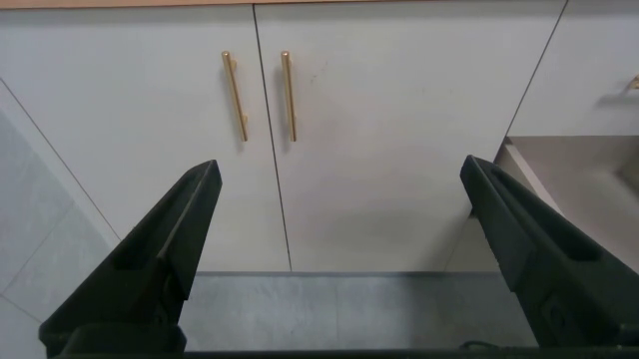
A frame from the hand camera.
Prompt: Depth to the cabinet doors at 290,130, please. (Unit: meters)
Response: Looks like 0.51m.

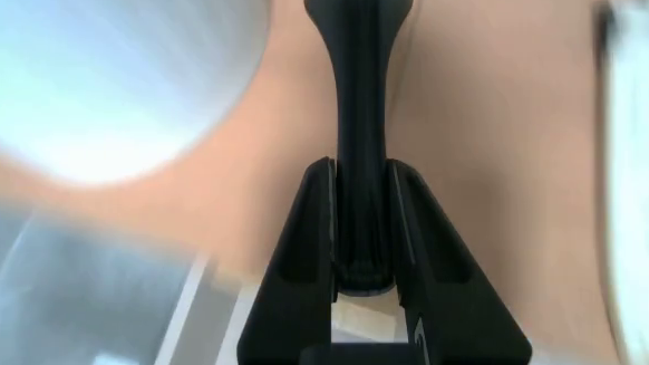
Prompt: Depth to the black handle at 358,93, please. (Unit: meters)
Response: Looks like 0.13m.

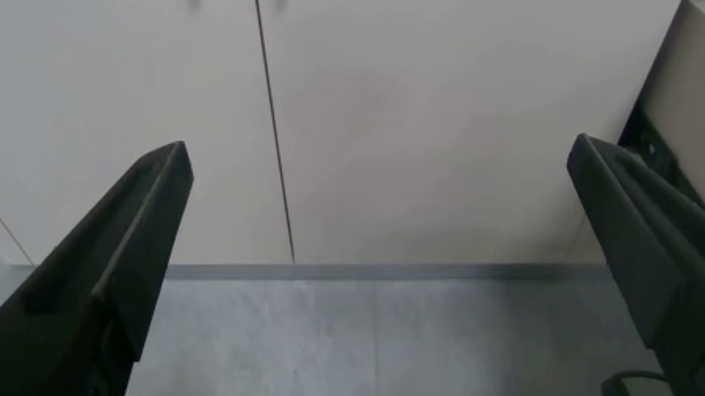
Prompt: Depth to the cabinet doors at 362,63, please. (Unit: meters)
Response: Looks like 0.51m.

